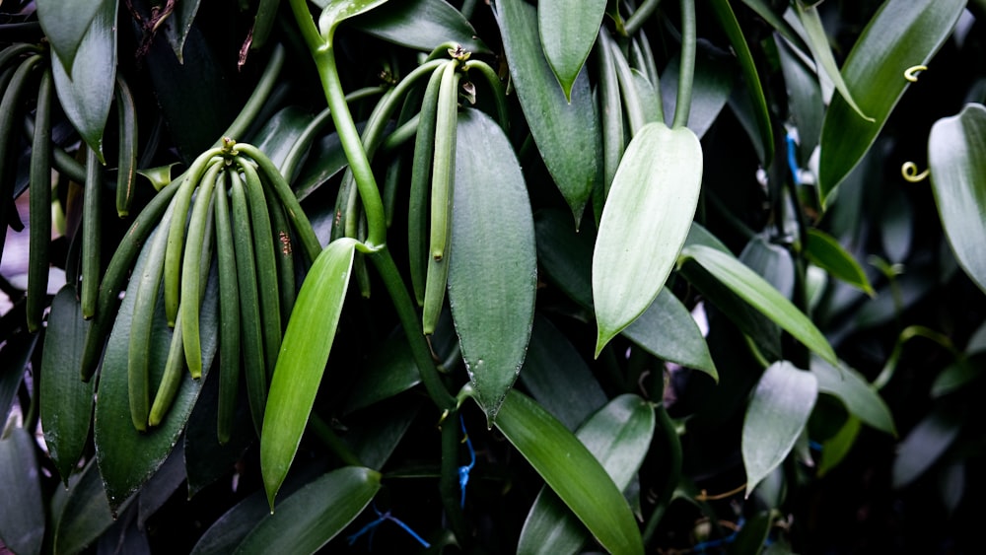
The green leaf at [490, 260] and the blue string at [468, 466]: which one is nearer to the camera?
green leaf
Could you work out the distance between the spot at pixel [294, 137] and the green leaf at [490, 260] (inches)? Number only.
6
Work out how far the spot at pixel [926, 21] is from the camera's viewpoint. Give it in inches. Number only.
28
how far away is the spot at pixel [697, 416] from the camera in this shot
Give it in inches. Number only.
32
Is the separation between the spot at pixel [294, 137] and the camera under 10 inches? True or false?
false
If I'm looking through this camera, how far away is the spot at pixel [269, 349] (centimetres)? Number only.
61
